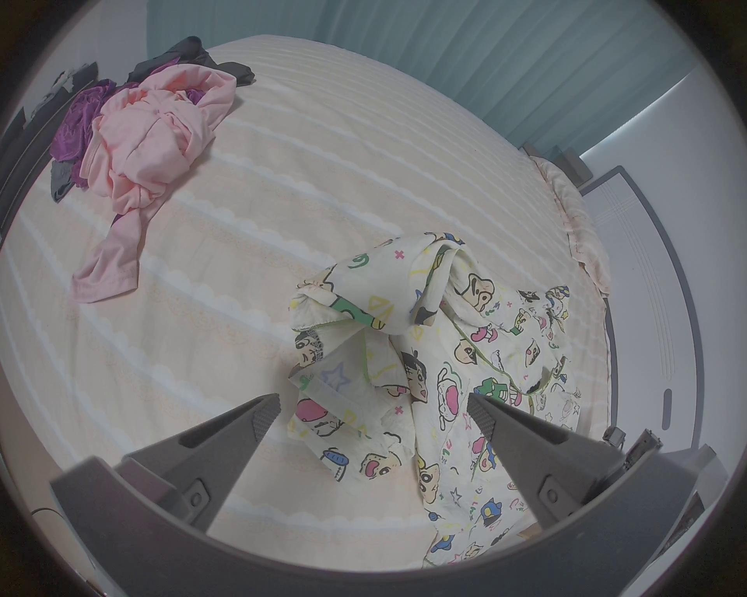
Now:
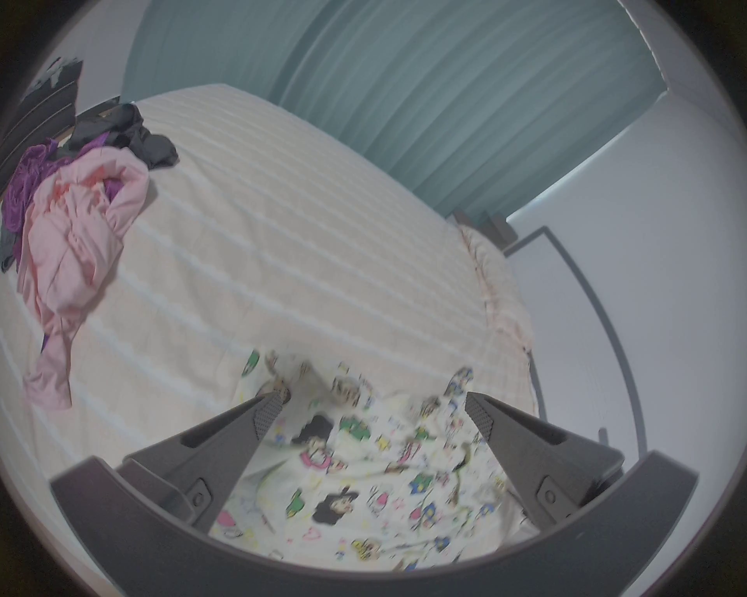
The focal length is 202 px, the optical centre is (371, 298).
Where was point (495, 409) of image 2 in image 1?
on the gripper
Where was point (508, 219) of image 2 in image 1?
[581, 156]
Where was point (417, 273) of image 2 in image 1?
[505, 187]
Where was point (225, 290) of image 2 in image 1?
[336, 166]
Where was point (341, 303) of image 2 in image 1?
[447, 193]
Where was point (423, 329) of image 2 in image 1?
[520, 237]
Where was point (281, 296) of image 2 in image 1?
[392, 177]
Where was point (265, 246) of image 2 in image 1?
[366, 137]
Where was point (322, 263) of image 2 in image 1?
[422, 158]
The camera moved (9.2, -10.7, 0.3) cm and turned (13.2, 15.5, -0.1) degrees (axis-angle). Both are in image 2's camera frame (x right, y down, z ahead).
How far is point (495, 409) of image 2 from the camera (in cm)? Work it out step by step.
Same point in image 1: it moves with the camera, so can't triangulate
Depth by eye ≈ 6.9 cm
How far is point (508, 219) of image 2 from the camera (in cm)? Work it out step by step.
Same point in image 1: (581, 156)
Lens distortion: too large to triangulate
Depth by eye ≈ 132.3 cm
